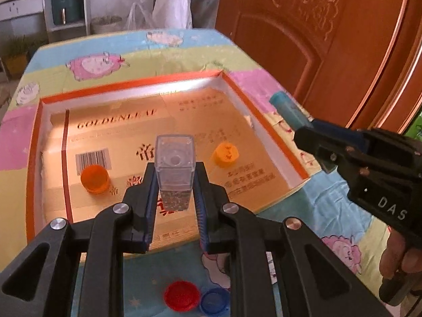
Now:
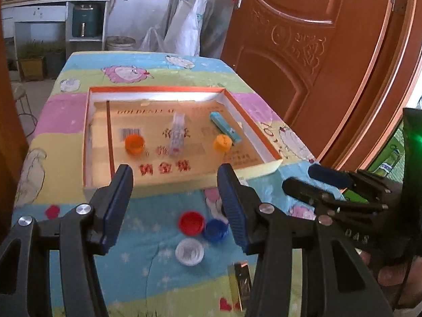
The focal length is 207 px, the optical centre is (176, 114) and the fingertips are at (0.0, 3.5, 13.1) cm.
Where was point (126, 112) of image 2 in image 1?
[88, 125]
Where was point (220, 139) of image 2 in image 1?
[221, 150]
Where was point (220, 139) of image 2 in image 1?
[221, 151]
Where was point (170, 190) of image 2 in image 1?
[151, 249]
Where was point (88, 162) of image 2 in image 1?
[37, 213]
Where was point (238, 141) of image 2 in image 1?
[247, 149]
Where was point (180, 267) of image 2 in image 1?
out of view
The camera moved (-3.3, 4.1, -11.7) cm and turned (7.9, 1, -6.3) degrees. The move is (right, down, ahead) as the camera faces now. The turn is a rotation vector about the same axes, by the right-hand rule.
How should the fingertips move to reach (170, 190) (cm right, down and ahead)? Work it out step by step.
Match in image 1: (151, 249)
Lens distortion: too large to triangulate
Estimated depth ≈ 24.9 cm
Right of the camera ≈ -0.7 cm
Down from the camera ≈ 9.5 cm
From the fingertips = (right, down, depth) − fingertips = (-0.7, 9.5, 24.9) − (0.0, 3.5, 13.1) = (-0.7, 6.0, 11.8) cm
Between the fingers? no
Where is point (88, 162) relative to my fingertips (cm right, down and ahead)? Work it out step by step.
Match in image 1: (37, 213)
Lens distortion: too large to triangulate
Estimated depth ≈ 25.7 cm
Right of the camera ≈ -12.0 cm
Down from the camera ≈ 6.4 cm
From the fingertips = (right, down, depth) − fingertips = (-12.0, 6.4, 25.7) − (0.0, 3.5, 13.1) = (-12.0, 2.9, 12.6) cm
Between the fingers? no
